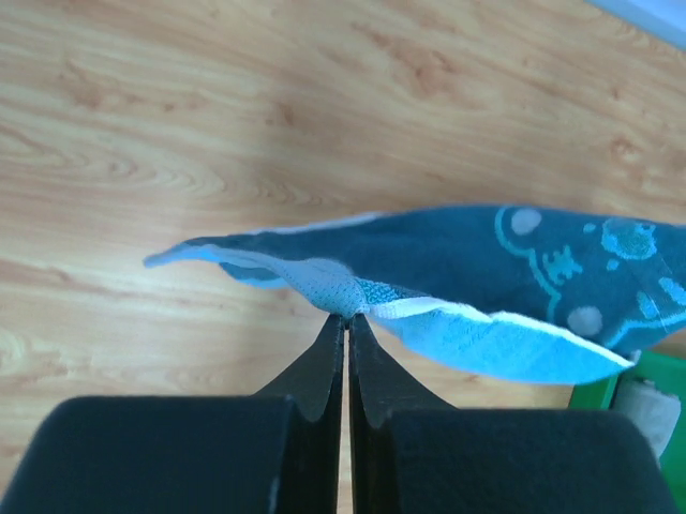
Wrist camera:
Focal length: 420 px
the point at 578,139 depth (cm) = 55.5
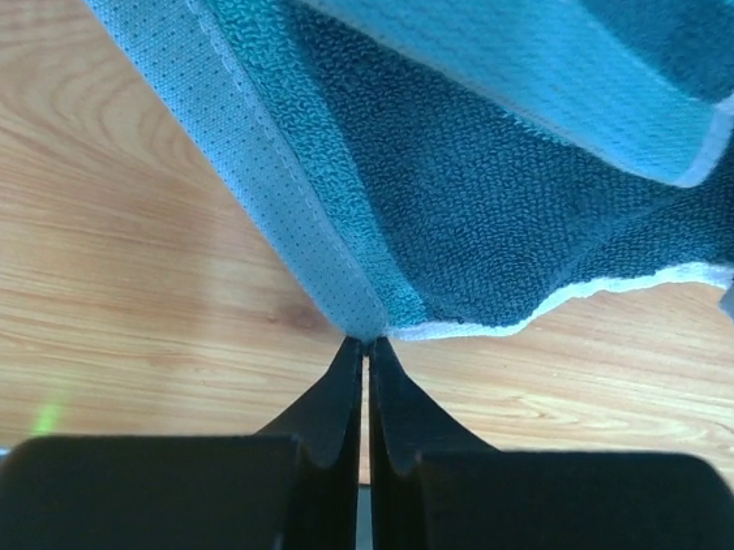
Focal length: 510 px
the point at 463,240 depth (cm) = 11.3
